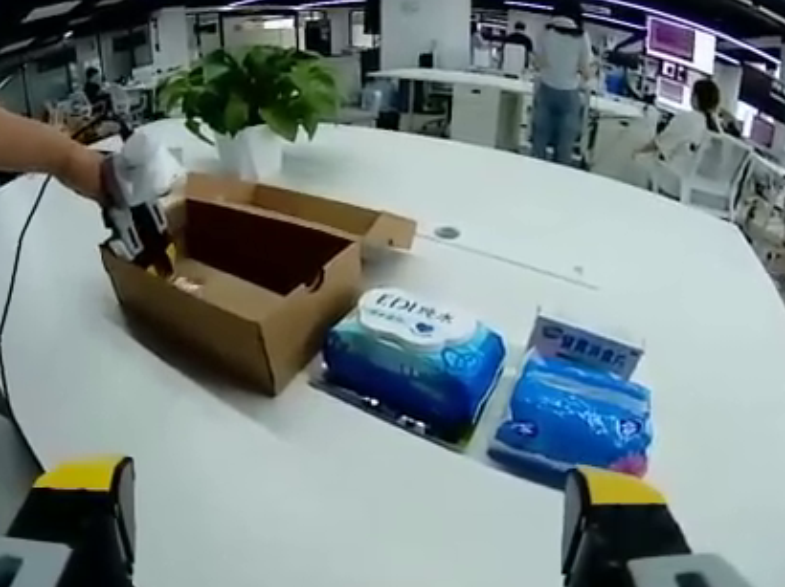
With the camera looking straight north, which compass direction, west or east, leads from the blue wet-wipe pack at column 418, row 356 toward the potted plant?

west

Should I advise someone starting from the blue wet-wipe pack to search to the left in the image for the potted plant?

yes

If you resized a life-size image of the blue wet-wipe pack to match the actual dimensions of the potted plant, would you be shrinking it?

no

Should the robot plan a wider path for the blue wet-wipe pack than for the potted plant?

no

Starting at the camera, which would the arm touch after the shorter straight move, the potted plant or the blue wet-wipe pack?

the blue wet-wipe pack

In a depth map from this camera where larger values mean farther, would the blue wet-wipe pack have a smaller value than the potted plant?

yes

